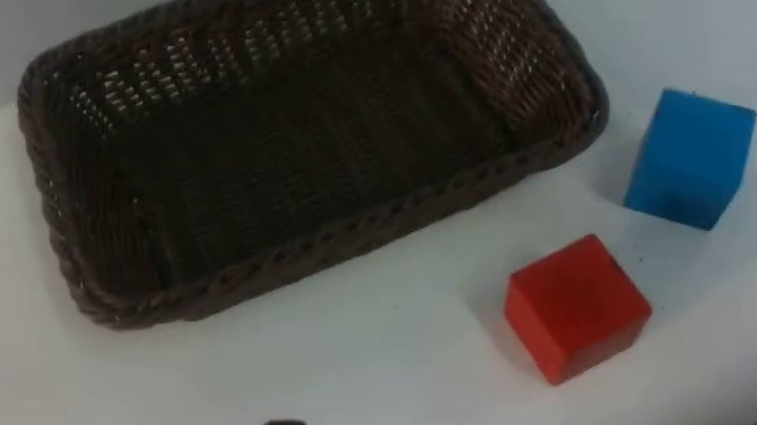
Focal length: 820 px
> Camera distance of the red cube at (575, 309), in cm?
approximately 40.0 cm
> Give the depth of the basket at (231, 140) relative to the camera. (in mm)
approximately 510 mm
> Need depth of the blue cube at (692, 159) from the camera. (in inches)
approximately 16.9 in
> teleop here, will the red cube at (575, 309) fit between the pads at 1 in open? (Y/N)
N
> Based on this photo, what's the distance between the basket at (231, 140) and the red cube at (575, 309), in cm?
approximately 23.1 cm
